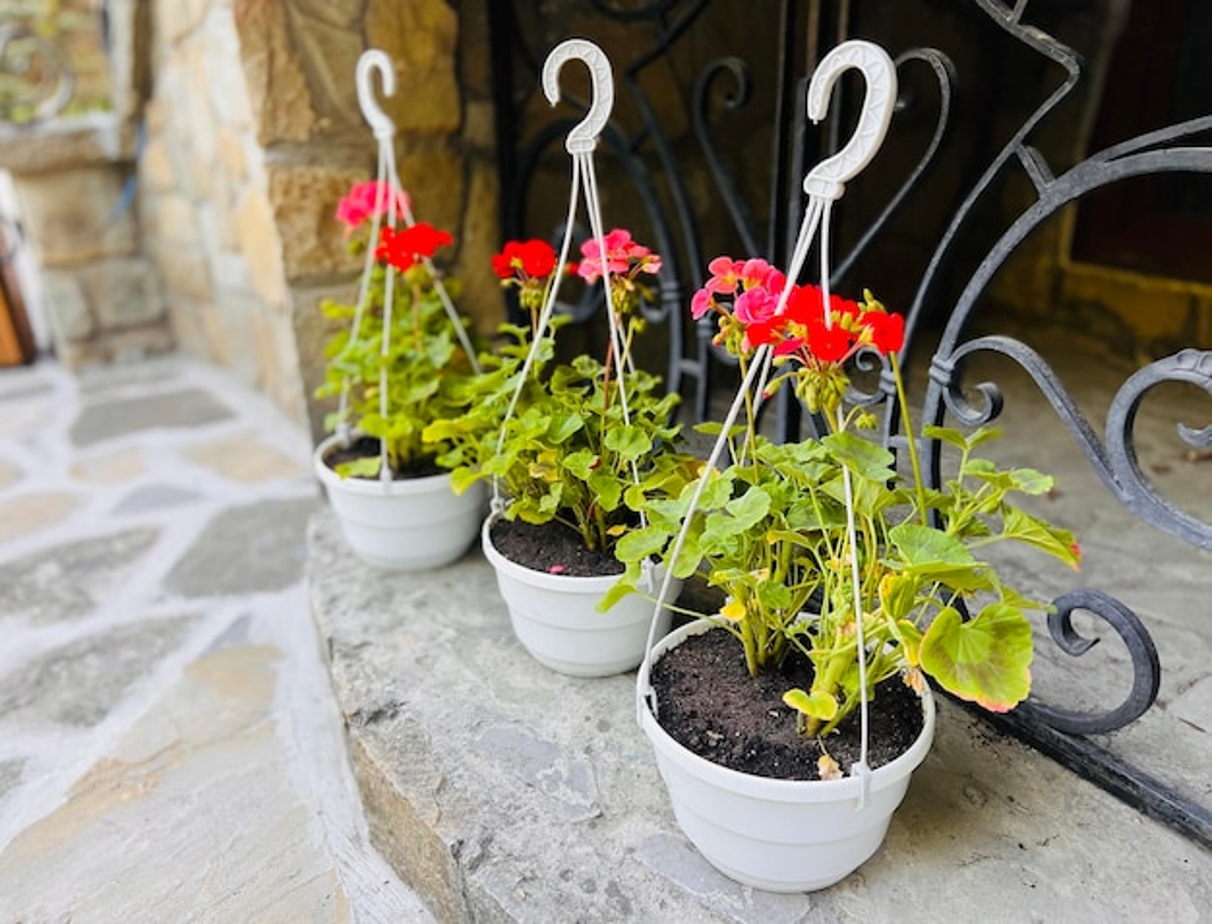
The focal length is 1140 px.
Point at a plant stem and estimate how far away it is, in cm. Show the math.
Pixel: (909, 436)
Edge pixels: (893, 353), (926, 525)
Span in pixels = sqrt((926 - 893)^2 + (525 - 353)^2) = 175 px
Physical span: about 11.3 cm
Depth = focal length * physical span / span in pixels = 1140 * 11.3 / 175 = 73.6 cm
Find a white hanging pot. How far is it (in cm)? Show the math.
Pixel: (777, 806)
Edge pixels: (657, 764), (881, 837)
Span in pixels = sqrt((881 - 657)^2 + (837 - 764)^2) = 236 px
Physical span: about 15.1 cm
Depth = focal length * physical span / span in pixels = 1140 * 15.1 / 236 = 72.9 cm
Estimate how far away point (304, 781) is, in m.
1.012
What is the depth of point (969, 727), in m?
0.897
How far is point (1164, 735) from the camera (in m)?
0.873
